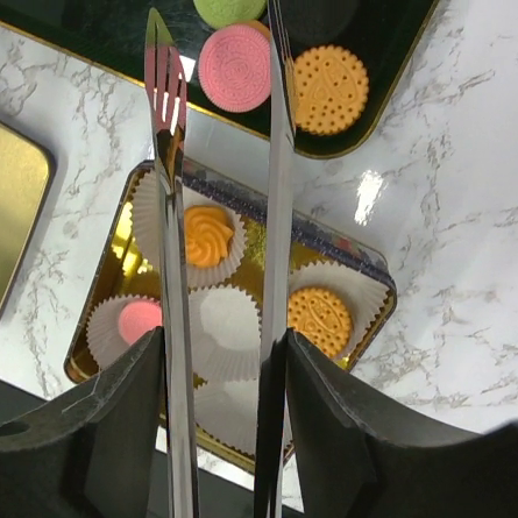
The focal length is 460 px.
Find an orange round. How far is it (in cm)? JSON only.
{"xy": [330, 89], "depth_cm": 25.5}
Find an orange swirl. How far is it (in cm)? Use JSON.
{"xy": [207, 233], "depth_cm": 29.4}
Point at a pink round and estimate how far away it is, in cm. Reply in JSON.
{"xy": [241, 66], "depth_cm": 25.0}
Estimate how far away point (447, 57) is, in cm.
25.1
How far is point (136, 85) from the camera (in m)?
0.292
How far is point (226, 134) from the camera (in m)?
0.291
